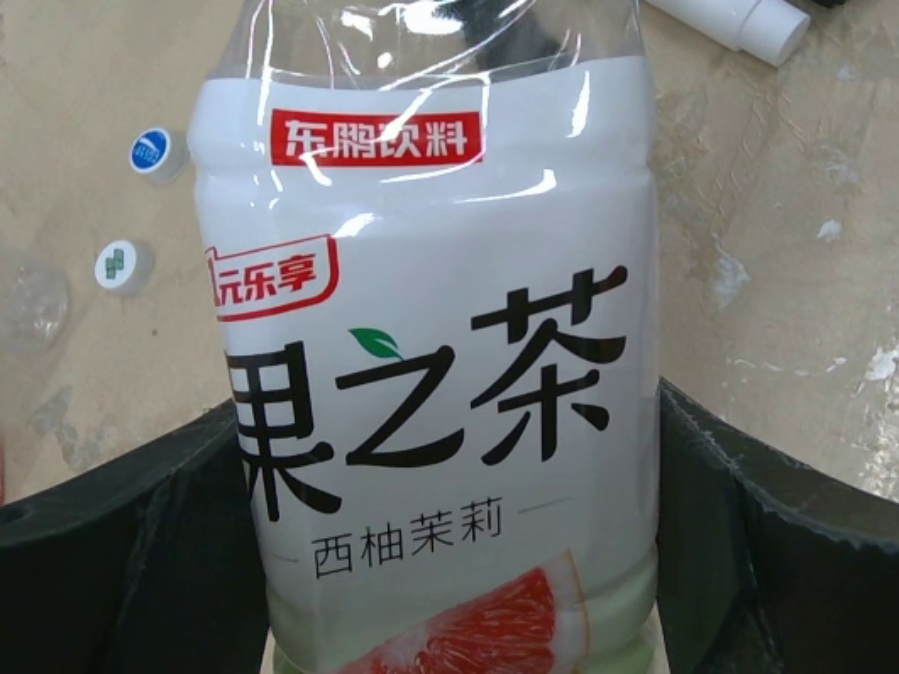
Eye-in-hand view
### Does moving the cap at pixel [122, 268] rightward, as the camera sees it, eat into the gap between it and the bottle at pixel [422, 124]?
Yes

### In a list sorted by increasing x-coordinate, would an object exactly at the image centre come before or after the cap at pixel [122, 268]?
After

